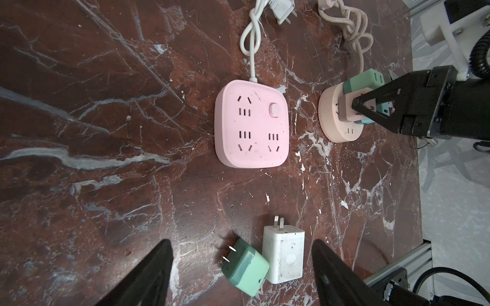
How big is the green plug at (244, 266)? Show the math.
True size ~ 5.2 cm
Edge pixels: (228, 255), (264, 280)
Size in the image = sqrt((264 - 228)**2 + (280 - 255)**2) = 44 px
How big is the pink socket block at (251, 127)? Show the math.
True size ~ 9.7 cm
Edge pixels: (251, 82), (251, 168)
Size in the image = 168 - 82 = 86 px
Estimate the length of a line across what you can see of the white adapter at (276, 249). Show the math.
True size ~ 5.6 cm
Edge pixels: (262, 249), (303, 251)
Size in the image = sqrt((303 - 262)**2 + (251 - 249)**2) = 41 px
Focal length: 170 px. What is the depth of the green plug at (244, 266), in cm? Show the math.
Depth = focal length * true size / size in the image = 170 * 5.2 / 44 = 20.1 cm
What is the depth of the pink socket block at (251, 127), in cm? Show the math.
Depth = focal length * true size / size in the image = 170 * 9.7 / 86 = 19.2 cm
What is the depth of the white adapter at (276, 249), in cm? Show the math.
Depth = focal length * true size / size in the image = 170 * 5.6 / 41 = 23.2 cm
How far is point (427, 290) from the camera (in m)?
0.511
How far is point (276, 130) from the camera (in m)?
0.223
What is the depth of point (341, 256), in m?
0.325
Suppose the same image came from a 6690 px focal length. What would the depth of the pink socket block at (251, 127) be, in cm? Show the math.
Depth = focal length * true size / size in the image = 6690 * 9.7 / 86 = 754.6 cm
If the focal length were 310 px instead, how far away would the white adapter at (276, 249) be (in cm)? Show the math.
Depth = focal length * true size / size in the image = 310 * 5.6 / 41 = 42.3 cm
